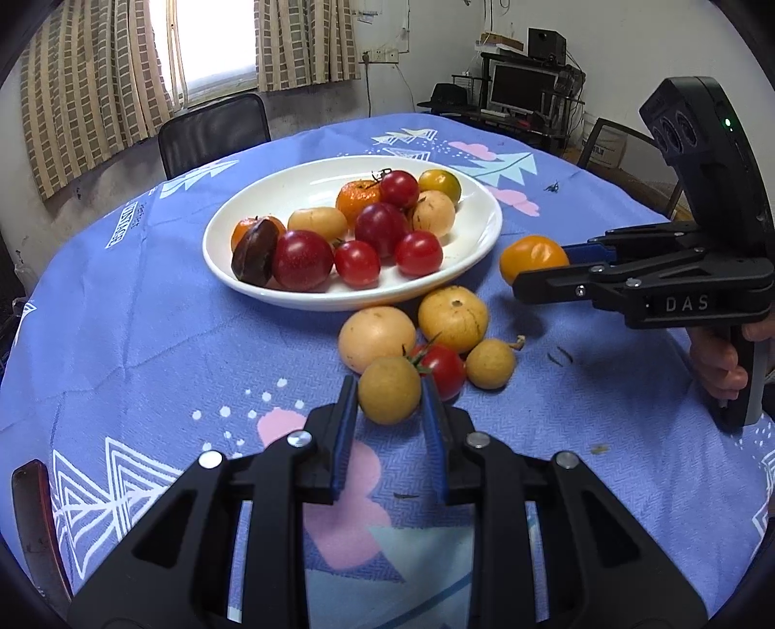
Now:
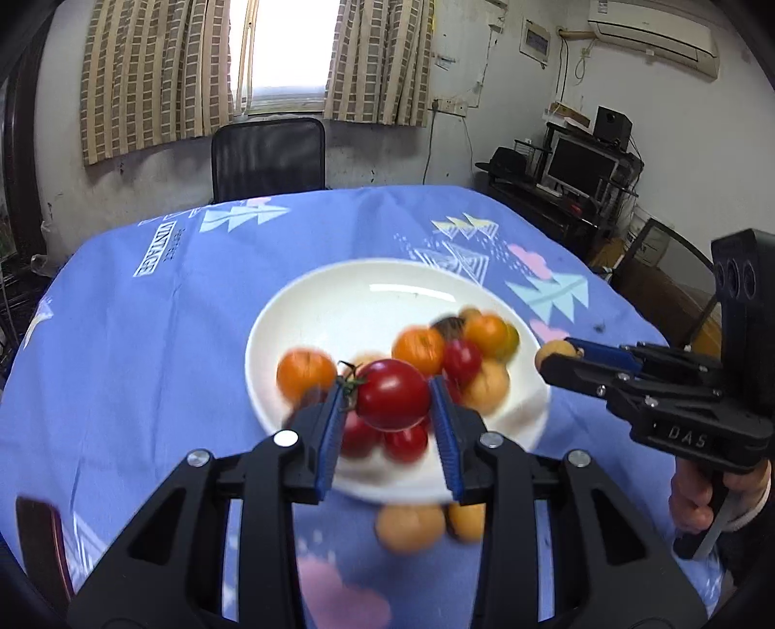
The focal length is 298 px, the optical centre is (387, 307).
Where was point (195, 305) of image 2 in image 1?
[162, 243]
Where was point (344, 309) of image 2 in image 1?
[294, 202]
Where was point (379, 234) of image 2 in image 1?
[322, 156]
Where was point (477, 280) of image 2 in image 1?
hidden
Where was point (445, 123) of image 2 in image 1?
[379, 72]
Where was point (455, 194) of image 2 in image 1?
[393, 118]
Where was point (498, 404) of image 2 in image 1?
[447, 224]
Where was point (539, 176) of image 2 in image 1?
[484, 104]
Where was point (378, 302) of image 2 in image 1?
[325, 192]
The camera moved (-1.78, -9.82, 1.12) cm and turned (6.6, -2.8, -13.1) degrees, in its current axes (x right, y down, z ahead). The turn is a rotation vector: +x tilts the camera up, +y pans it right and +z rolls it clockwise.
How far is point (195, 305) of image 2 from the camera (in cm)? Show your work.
Match in image 1: (162, 243)
Lens distortion: too large to triangulate
Estimated depth ≈ 28.3 cm
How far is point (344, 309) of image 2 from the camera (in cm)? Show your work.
Match in image 1: (294, 202)
Lens distortion: too large to triangulate
Estimated depth ≈ 30.1 cm
